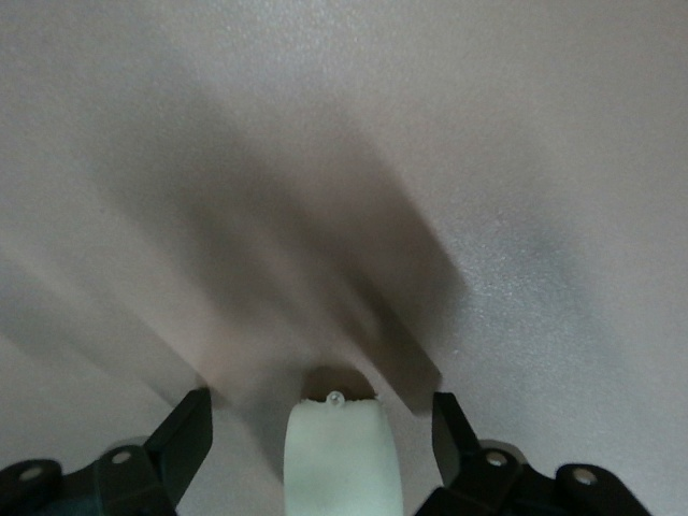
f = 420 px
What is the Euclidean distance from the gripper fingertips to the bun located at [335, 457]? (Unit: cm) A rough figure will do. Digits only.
3
